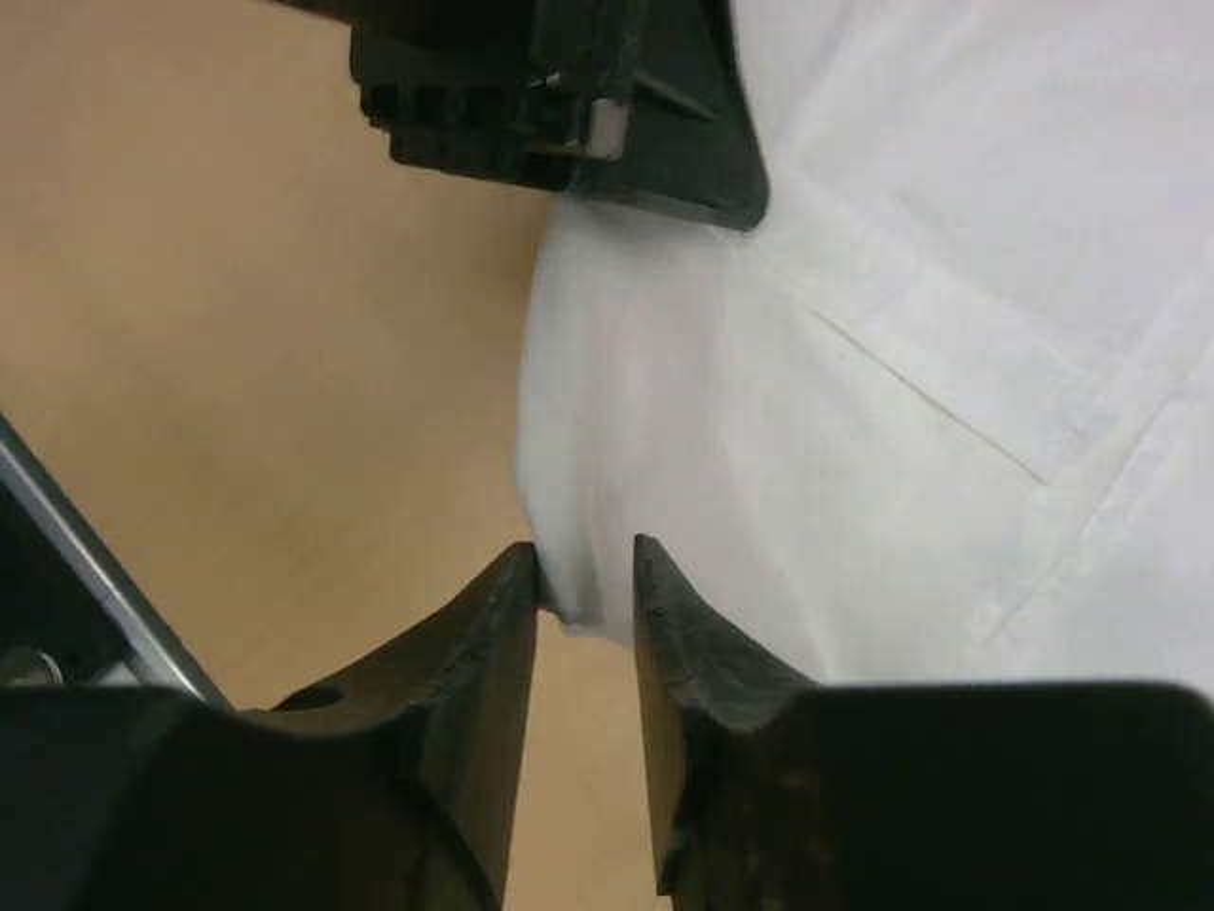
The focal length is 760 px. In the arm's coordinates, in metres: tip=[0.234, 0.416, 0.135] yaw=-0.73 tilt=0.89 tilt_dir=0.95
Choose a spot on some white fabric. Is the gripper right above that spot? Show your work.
White fabric: pixel (903, 416)
Spot straight below the gripper: (639, 534)
Offset right in the picture ~ 0.077 m
Offset up in the picture ~ 0.034 m
Picture right, in the arm's axes = (cos(yaw), sin(yaw)) = (cos(-0.73), sin(-0.73)) = (0.745, -0.667)
Picture up, in the arm's axes = (-sin(yaw), cos(yaw)) = (0.667, 0.745)
Move = offset right * picture right + offset up * picture up = 0.077 * (0.745, -0.667) + 0.034 * (0.667, 0.745) = (0.080, -0.026) m
New position = tip + move = (0.234, 0.416) + (0.080, -0.026) = (0.314, 0.390) m
Distance to move = sqrt(0.080**2 + (-0.026)**2) = 0.084 m
Lined up (within 0.02 m)? 0.084 >= 0.02, so no
